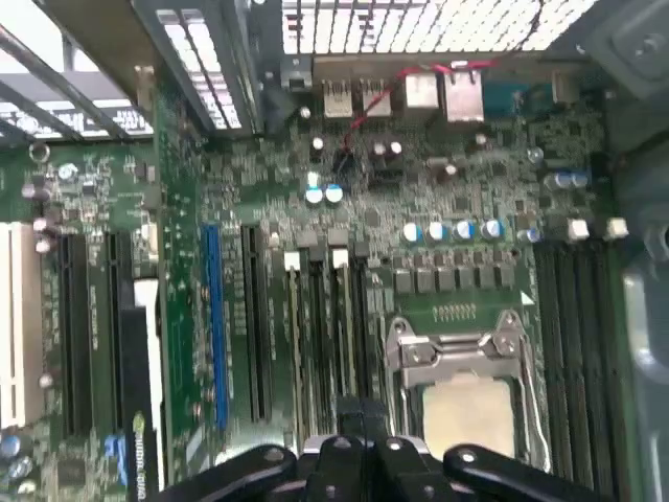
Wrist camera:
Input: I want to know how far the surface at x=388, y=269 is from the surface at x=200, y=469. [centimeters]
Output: 11.6 centimeters
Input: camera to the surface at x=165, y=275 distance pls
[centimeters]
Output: 12.5 centimeters
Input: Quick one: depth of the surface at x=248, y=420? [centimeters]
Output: 19.2 centimeters
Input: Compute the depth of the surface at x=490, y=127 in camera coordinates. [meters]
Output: 0.211 meters
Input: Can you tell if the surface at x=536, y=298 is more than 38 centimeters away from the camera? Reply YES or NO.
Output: NO
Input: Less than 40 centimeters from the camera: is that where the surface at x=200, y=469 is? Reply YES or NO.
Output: YES
